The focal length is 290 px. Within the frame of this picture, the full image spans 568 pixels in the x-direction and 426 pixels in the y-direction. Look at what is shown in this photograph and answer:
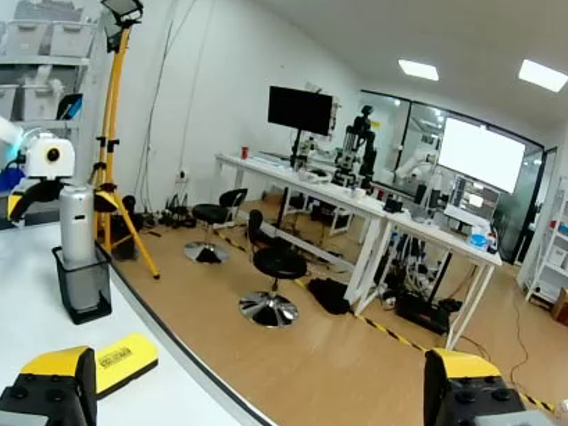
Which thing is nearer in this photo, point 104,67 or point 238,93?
point 104,67

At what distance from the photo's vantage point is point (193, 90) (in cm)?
273.8

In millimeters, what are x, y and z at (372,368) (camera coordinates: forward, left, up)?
(1417, -512, -855)

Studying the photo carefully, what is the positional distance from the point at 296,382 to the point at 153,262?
119.6 cm

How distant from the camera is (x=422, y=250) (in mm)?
2808

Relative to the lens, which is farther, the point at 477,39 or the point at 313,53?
the point at 313,53

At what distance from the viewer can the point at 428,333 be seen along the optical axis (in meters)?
1.828

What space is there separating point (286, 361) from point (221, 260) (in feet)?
3.567

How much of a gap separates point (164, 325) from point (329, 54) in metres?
4.977

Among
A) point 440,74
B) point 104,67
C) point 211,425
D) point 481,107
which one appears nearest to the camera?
point 211,425

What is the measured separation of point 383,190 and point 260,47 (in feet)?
7.402

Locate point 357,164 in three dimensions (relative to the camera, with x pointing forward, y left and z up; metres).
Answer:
(3.482, -0.904, 0.596)

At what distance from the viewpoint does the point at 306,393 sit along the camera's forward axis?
1183 millimetres

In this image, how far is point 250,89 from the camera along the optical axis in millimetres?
3337

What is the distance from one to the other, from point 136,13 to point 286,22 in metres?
2.197

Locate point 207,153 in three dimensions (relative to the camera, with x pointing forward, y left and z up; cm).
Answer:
(315.0, 84.4, 67.4)

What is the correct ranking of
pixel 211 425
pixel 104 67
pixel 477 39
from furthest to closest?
pixel 477 39 → pixel 104 67 → pixel 211 425

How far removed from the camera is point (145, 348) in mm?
311

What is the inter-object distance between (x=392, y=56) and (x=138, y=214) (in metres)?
4.063

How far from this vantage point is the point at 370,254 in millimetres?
1914

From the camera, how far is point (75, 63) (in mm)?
1307

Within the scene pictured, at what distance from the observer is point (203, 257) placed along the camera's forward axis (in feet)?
7.220

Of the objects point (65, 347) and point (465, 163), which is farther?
point (465, 163)
